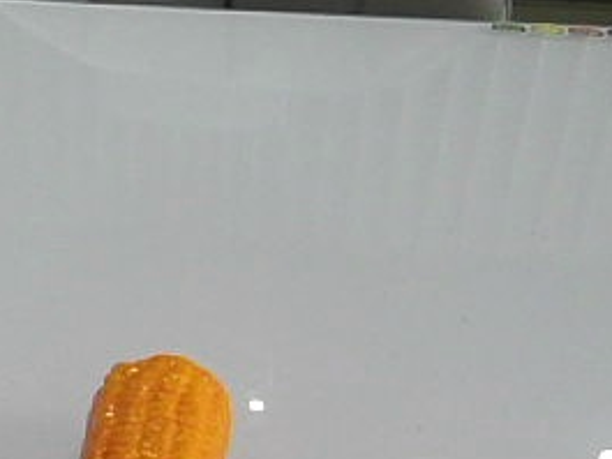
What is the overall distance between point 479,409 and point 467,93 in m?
0.354

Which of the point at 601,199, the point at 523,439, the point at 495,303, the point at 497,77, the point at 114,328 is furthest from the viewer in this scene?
the point at 497,77

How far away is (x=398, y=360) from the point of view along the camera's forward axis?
46.6 cm

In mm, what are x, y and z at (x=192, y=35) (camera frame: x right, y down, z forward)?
(-81, -139, 821)

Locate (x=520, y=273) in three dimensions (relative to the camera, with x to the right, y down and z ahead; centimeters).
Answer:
(9.7, 2.1, 54.3)

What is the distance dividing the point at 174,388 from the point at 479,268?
0.741ft

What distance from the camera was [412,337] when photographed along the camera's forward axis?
18.95 inches

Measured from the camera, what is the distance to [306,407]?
43.0 cm

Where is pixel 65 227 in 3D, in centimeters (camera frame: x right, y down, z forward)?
(-11.5, -0.2, 53.8)

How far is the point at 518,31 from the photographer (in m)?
0.886

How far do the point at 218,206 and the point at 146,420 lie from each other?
24.5cm

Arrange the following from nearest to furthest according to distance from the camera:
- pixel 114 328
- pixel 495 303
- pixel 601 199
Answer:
pixel 114 328 < pixel 495 303 < pixel 601 199

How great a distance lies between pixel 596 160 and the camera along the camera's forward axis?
0.675 meters

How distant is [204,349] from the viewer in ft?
1.501

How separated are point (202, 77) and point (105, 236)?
0.234 meters

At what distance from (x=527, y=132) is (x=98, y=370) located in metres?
0.357

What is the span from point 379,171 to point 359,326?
0.163m

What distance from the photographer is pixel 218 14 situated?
87.1 centimetres

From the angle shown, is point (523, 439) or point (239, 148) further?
point (239, 148)

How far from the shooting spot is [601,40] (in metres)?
0.883

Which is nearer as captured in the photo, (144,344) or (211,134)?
(144,344)

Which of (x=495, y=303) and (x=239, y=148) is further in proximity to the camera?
(x=239, y=148)

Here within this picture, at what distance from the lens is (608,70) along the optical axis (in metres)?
0.819
